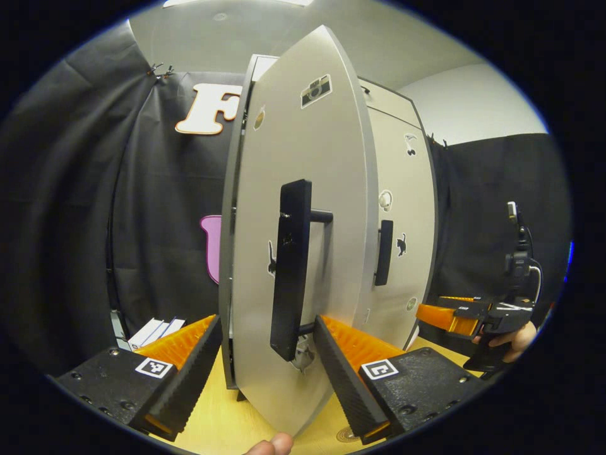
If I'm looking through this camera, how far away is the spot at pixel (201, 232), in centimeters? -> About 60.7 centimeters.
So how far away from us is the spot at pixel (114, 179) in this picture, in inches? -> About 16.1 inches.
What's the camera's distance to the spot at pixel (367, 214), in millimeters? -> About 131 millimeters.
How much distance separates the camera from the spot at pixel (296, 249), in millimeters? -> About 137 millimeters.
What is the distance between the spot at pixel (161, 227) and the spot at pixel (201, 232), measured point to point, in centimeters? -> About 14.6 centimeters.
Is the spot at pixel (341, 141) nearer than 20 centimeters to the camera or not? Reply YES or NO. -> YES.
